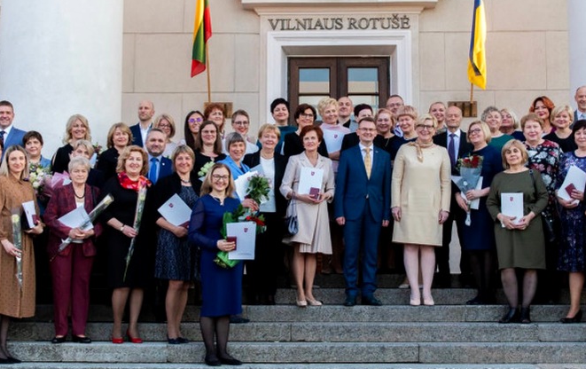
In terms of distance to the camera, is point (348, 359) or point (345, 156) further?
point (345, 156)

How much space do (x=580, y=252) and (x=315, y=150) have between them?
8.50 ft

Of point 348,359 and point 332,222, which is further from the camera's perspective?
point 332,222

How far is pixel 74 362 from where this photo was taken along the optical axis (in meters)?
7.40

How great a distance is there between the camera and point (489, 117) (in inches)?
352

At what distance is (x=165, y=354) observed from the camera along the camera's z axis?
289 inches

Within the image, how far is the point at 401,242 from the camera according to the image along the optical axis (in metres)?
8.25

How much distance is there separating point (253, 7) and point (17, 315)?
6314 mm

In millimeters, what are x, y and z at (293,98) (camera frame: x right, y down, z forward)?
(1, -1219, 12693)

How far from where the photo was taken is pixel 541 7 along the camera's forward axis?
12.3m

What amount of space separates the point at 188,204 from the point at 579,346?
351cm

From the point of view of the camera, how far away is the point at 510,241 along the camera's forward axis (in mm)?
7903

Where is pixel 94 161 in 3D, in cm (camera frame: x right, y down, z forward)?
(-193, -22, 877)

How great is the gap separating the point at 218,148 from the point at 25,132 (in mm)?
2072

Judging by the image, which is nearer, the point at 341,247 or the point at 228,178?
the point at 228,178

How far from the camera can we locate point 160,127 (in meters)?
9.25

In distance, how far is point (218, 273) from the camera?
731 cm

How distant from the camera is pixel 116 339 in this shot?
766 centimetres

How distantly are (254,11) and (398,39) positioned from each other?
204cm

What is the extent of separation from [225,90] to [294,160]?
4.22m

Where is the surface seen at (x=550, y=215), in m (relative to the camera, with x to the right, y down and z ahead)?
(2.36, 0.28, 8.13)
